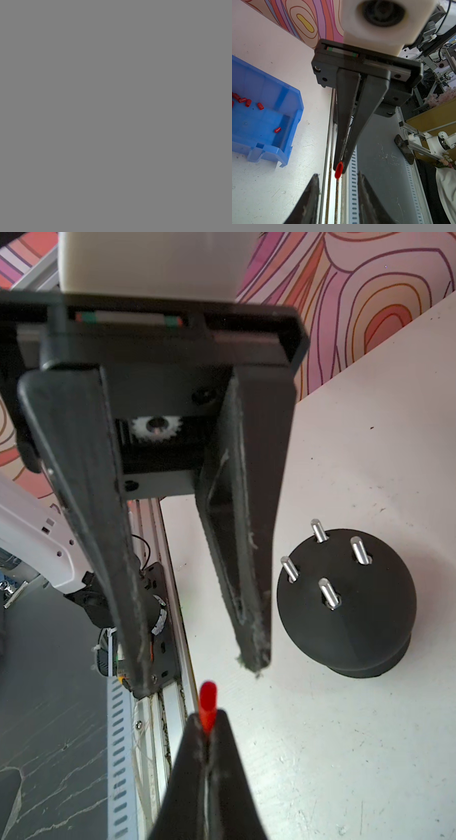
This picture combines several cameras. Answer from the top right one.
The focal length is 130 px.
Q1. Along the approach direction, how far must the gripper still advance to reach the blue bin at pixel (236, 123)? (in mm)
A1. Counting only the direction the gripper points, the blue bin at pixel (236, 123) is ahead of the jaw tips by 190 millimetres.

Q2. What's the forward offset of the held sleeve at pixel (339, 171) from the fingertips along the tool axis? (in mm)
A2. The approach depth from the fingertips to the held sleeve at pixel (339, 171) is about 9 millimetres.

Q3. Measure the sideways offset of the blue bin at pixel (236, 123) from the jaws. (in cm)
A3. The TCP must translate sideways to align with the blue bin at pixel (236, 123), by 24.3 centimetres to the left.

